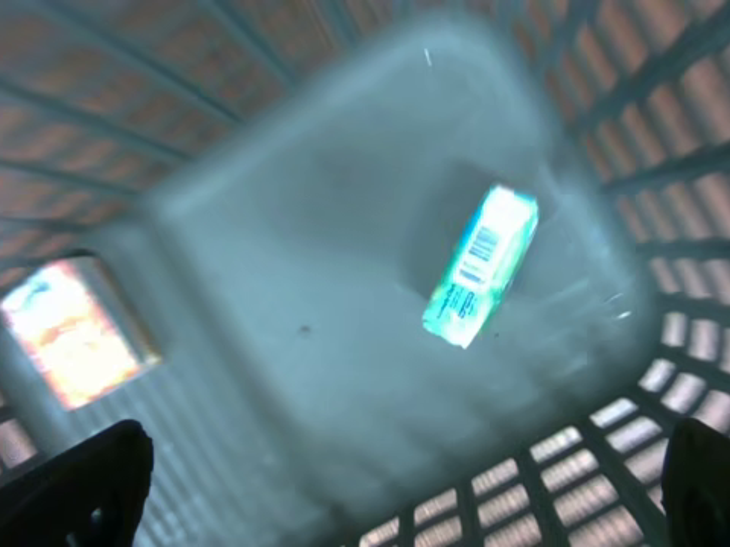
The distance of the teal packet at <469, 294> from the barcode at <481, 249> is about 21 mm.
Edge to edge, the teal packet at <469, 294> spans 29 mm.
Lengthwise, the teal packet at <469, 294> comes in at around 75 mm.
